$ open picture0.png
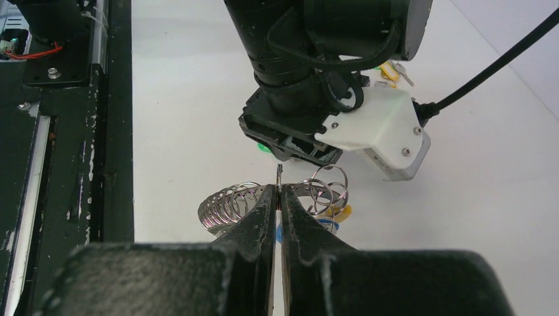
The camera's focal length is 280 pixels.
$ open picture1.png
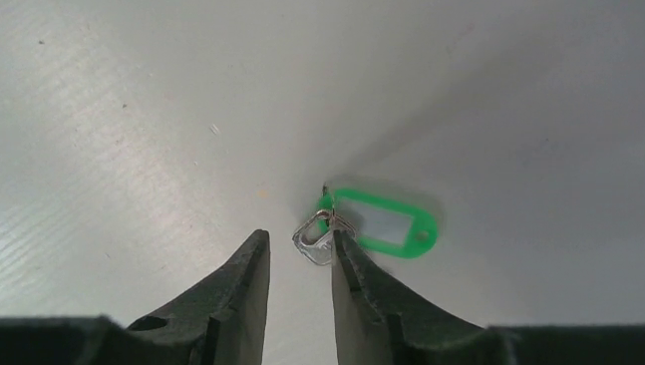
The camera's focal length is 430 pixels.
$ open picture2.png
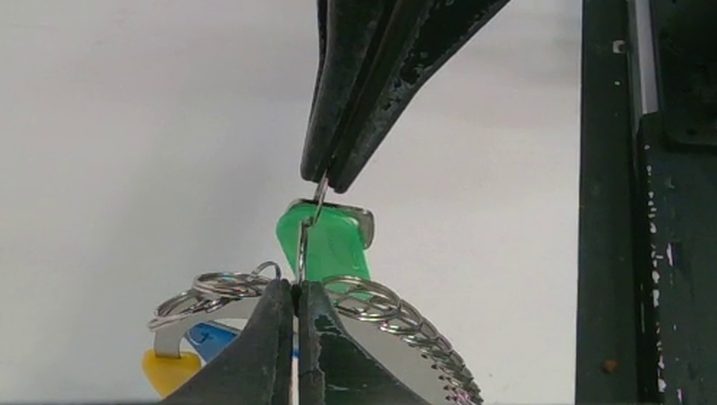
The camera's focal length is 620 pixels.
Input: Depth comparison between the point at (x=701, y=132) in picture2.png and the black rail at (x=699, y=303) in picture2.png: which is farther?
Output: the point at (x=701, y=132) in picture2.png
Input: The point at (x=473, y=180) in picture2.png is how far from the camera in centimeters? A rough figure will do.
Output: around 43 centimetres
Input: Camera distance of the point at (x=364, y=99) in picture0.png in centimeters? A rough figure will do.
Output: around 21 centimetres
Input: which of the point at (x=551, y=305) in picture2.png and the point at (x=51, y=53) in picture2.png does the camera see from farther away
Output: the point at (x=51, y=53) in picture2.png
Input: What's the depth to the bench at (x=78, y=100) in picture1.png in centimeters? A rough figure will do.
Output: around 16 centimetres
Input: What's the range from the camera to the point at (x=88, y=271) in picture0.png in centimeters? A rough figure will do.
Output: around 3 centimetres
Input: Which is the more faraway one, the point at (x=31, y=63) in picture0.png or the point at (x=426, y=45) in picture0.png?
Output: the point at (x=426, y=45) in picture0.png
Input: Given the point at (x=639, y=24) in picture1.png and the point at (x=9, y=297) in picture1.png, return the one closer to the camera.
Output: the point at (x=639, y=24) in picture1.png
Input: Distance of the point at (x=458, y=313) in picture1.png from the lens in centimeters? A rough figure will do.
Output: around 18 centimetres
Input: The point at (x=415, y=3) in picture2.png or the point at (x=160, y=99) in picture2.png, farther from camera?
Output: the point at (x=160, y=99) in picture2.png
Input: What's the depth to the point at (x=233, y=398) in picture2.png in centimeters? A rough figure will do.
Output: around 8 centimetres
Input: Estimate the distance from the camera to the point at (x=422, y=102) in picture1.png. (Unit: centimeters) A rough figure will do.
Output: around 16 centimetres
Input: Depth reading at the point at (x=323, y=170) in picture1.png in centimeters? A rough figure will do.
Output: around 17 centimetres
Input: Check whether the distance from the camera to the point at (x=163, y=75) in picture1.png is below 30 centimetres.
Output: yes
